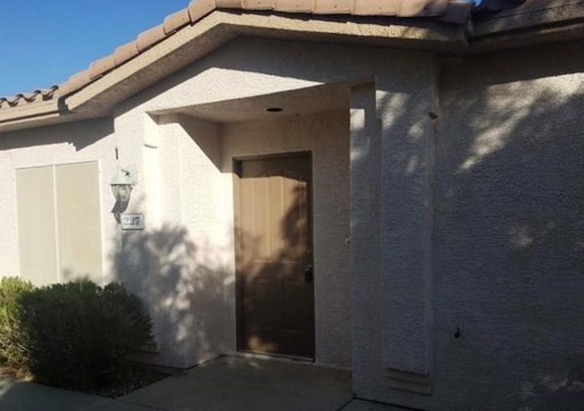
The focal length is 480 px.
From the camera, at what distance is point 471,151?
176 inches

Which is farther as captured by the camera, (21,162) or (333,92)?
(21,162)

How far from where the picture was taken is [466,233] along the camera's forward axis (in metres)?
4.48

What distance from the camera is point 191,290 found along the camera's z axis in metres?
6.33

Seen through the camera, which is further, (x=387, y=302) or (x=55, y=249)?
(x=55, y=249)

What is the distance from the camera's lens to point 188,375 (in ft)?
19.5

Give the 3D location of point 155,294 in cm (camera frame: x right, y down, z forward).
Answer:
(-175, 115, 619)

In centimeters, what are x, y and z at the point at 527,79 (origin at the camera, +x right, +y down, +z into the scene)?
(209, -111, 425)

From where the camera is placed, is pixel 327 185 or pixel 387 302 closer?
pixel 387 302

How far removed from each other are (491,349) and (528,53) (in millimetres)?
2674

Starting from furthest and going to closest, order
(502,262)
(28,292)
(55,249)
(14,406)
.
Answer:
1. (55,249)
2. (28,292)
3. (14,406)
4. (502,262)

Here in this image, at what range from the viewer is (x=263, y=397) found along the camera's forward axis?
512cm

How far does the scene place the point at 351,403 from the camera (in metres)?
4.85

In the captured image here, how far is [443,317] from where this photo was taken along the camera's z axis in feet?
15.0

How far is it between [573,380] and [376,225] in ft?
7.07

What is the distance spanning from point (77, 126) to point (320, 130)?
11.6 feet

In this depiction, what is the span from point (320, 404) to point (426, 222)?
2.15 metres

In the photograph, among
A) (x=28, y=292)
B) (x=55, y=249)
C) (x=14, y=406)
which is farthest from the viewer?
(x=55, y=249)

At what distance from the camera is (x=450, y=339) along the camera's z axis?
14.9 ft

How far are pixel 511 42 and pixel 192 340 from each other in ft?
16.3

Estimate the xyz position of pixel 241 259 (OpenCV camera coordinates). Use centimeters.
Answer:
(-71, 77, 681)

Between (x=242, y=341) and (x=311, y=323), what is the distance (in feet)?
3.81

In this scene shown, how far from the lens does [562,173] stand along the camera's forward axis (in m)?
4.09
